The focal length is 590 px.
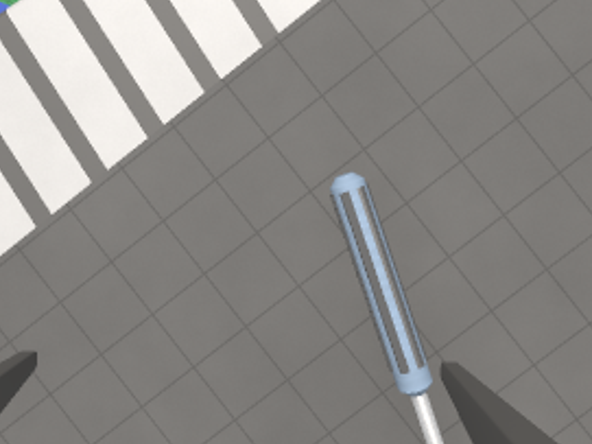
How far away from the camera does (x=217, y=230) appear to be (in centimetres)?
21.0

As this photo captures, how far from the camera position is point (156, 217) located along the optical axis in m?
0.209

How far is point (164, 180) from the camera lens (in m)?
0.207

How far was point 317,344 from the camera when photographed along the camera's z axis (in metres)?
0.216

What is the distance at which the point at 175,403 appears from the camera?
21.9 centimetres

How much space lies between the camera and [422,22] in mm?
200

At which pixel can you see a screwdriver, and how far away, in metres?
[392, 313], 0.202 metres

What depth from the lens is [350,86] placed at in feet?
0.665
